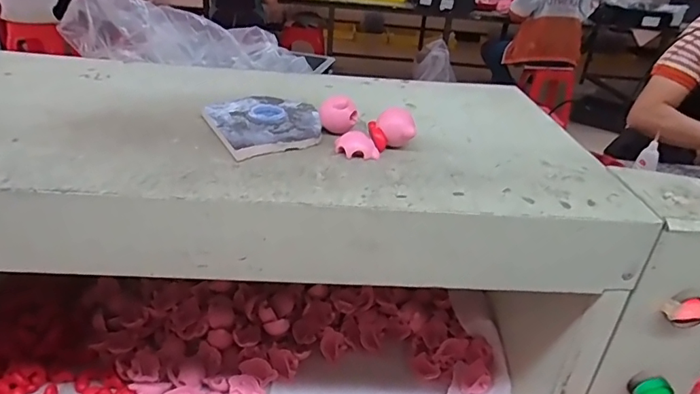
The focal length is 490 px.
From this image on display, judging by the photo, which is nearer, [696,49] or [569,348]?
[569,348]

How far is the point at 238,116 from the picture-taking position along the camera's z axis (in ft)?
1.265

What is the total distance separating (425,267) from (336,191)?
0.078 m

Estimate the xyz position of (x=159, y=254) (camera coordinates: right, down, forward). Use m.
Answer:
(-0.119, 0.036, 0.306)

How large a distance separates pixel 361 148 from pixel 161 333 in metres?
0.333

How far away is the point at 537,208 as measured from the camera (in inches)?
12.40

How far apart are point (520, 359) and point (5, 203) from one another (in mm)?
454

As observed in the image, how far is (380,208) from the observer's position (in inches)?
11.83

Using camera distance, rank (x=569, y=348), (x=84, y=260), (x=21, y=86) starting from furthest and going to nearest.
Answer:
(x=21, y=86)
(x=569, y=348)
(x=84, y=260)

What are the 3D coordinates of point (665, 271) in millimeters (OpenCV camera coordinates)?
(213, 50, 330)

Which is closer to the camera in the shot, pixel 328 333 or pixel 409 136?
pixel 409 136

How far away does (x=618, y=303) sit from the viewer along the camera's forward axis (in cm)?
35.0

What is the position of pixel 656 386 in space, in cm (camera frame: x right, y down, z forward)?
(23.6, 14.5, 37.6)

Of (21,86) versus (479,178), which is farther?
(21,86)

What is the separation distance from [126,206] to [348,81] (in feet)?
0.975

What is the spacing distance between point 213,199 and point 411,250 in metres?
0.128

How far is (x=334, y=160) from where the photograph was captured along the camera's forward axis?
34.6 centimetres

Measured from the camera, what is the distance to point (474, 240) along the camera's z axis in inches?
12.50

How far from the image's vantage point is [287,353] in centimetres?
51.9

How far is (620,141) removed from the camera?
1.364m

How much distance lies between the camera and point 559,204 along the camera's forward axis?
0.322m

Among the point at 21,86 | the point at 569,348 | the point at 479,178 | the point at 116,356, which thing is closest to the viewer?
the point at 479,178

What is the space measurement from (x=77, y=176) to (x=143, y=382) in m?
0.261
